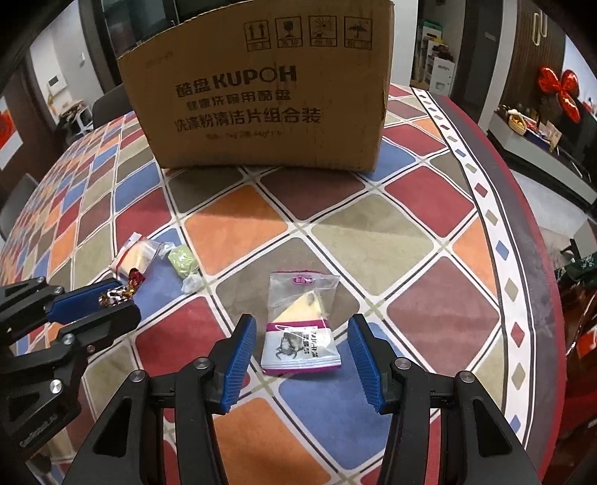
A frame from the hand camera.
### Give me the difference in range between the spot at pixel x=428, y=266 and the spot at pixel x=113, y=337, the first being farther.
2.2in.

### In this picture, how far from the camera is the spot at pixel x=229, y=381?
2.8in.

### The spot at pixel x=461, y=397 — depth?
2.1in.

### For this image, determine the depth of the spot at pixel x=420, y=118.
10.3in.

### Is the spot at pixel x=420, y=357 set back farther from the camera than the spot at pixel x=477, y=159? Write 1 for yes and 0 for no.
0

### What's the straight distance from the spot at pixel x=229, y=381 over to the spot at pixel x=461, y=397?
3.2in.

